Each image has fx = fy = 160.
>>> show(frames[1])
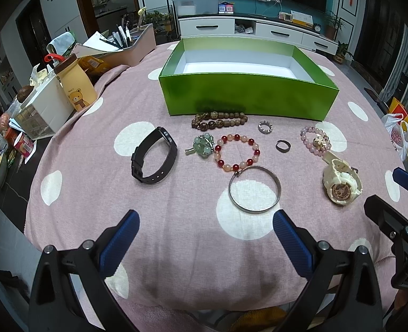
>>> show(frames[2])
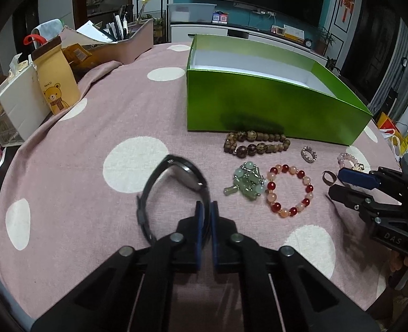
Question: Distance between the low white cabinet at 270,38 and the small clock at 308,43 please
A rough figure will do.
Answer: 26 inches

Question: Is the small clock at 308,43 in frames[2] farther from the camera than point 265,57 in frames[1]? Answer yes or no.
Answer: yes

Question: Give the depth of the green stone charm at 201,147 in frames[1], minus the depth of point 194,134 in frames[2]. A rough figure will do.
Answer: 1 inch

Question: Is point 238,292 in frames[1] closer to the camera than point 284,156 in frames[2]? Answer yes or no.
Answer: yes

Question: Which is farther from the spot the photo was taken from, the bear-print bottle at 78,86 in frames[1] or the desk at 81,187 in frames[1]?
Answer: the bear-print bottle

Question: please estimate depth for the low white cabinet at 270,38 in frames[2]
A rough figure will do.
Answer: 51 inches

